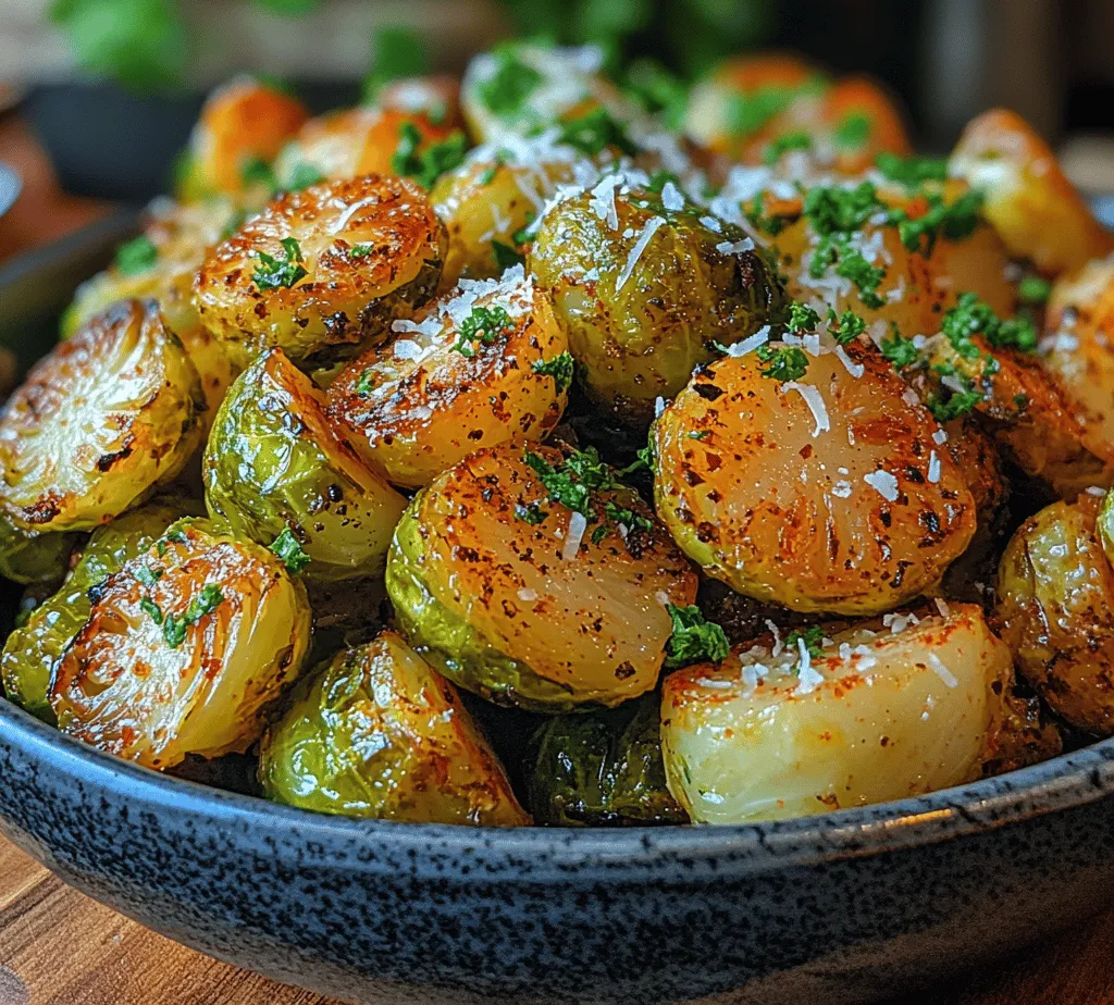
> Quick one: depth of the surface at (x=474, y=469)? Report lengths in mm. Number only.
216
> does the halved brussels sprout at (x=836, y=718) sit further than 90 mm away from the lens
Yes
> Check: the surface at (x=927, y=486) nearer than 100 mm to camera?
No
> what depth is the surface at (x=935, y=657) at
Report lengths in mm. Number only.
208
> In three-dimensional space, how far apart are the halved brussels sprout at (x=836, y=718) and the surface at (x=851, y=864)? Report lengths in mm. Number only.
20
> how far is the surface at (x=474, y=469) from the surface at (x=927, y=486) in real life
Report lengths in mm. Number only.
48
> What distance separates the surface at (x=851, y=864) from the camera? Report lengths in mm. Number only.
189
